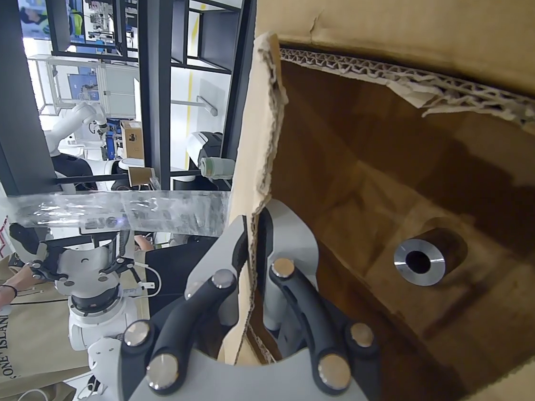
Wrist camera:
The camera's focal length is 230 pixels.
Input: For a two-finger grasp, how wide is the metal cylinder (cm)? Leave out the unit.
Output: 3.3
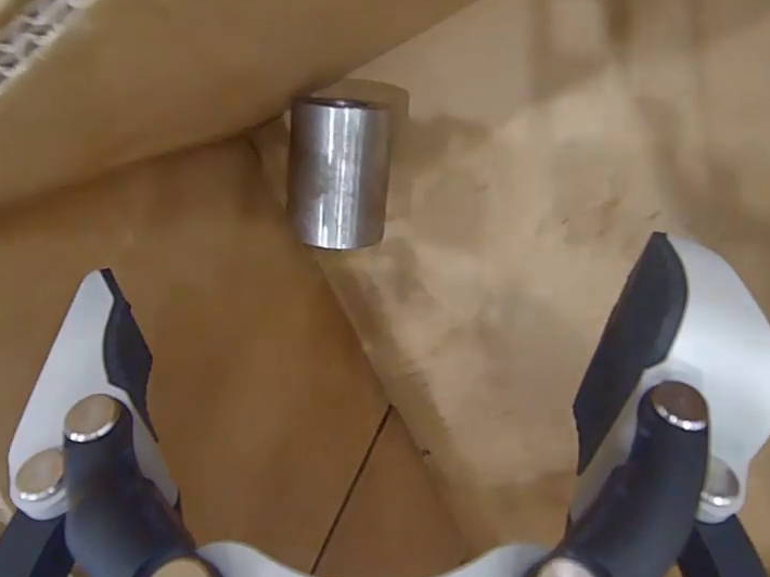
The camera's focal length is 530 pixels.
Input: For a two-finger grasp, how wide is the small metal cylinder (cm)? Leave out the unit.
Output: 3.9
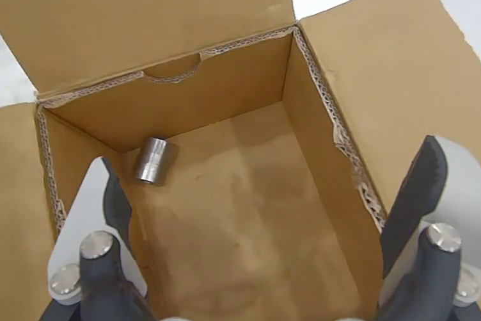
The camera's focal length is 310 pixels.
Input: For a two-finger grasp, how wide is the cylinder (cm)? Leave out the unit.
Output: 3.7
